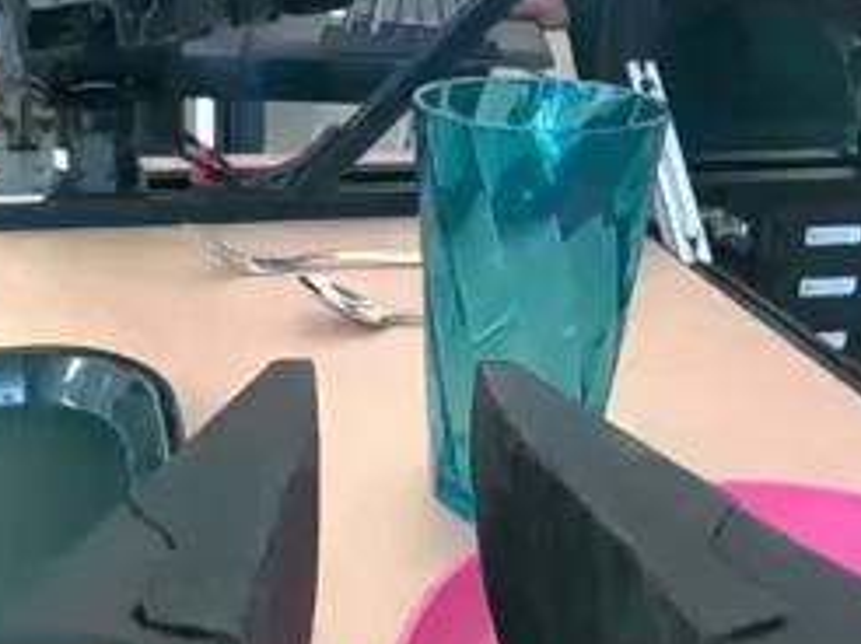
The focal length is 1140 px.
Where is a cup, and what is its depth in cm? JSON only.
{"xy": [537, 148], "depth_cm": 36.1}
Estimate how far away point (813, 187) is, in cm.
88.4
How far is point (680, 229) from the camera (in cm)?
76.2
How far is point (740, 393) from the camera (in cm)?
55.3
